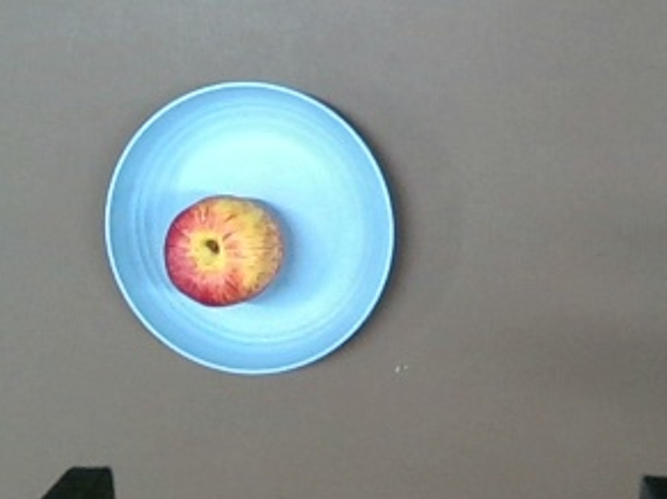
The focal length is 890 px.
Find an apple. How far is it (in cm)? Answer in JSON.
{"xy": [225, 241], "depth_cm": 55.8}
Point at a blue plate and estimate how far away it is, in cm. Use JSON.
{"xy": [267, 143], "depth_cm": 61.0}
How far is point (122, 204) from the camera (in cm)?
61.0
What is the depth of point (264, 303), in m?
0.618
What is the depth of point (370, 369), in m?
0.626
